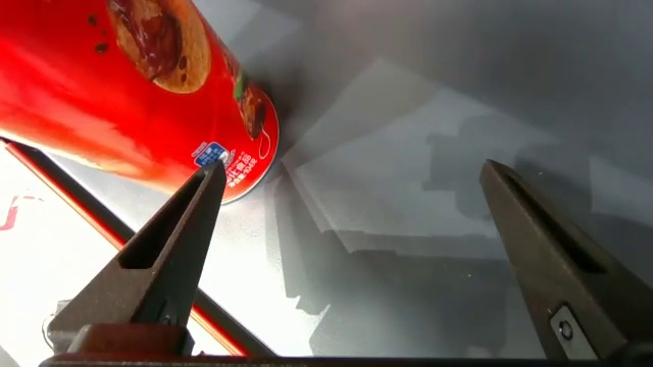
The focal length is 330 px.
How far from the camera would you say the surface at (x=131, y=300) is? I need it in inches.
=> around 2.7 inches
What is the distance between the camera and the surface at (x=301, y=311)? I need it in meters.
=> around 0.143 meters
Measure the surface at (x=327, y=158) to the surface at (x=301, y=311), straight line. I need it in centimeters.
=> around 6.9 centimeters
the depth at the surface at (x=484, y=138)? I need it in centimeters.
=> around 14.4 centimeters
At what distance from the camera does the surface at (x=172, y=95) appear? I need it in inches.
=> around 3.9 inches
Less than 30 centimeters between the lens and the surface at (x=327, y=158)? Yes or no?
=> yes
